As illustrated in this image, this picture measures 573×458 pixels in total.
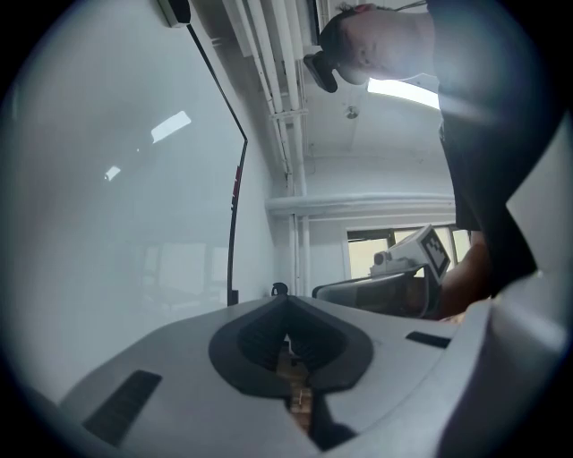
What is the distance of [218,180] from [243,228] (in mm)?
859

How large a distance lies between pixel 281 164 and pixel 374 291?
2.152 m

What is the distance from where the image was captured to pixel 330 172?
214.9 cm

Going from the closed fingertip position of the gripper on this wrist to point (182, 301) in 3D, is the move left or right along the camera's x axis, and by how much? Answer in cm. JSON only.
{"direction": "left", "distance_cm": 19.4}

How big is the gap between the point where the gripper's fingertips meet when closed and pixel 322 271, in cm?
193.2

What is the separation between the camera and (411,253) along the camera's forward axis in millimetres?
133

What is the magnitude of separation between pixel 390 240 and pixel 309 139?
2.334 metres

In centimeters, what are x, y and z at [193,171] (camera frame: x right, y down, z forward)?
(-19.5, -12.1, 23.7)

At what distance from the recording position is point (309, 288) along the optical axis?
1.696 meters

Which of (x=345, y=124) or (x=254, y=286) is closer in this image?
(x=254, y=286)

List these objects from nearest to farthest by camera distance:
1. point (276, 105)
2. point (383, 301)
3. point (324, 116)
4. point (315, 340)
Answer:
point (315, 340) → point (383, 301) → point (276, 105) → point (324, 116)

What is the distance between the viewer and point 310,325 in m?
0.076

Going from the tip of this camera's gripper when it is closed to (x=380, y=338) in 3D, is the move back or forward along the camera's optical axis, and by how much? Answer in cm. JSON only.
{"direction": "back", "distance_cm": 7.0}

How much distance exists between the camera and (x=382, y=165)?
216.0 centimetres

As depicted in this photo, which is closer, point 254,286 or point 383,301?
point 383,301

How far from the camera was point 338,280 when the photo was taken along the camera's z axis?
183.7cm

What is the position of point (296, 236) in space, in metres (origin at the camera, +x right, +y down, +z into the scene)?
(0.139, 0.108, 1.939)

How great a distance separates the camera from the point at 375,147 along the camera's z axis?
217.9cm

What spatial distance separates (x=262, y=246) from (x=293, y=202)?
0.696 meters

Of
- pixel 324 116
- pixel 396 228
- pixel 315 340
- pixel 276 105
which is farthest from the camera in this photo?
pixel 396 228

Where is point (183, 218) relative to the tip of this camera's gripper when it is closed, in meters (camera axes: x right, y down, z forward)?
(-0.199, -0.073, 0.105)

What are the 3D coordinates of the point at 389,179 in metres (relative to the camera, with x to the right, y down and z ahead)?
(1.885, -0.917, 2.051)

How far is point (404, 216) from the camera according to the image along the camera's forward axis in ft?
6.768

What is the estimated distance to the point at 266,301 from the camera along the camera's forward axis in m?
0.095

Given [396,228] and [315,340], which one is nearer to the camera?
[315,340]

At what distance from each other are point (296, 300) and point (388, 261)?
0.487ft

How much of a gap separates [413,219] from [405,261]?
2963mm
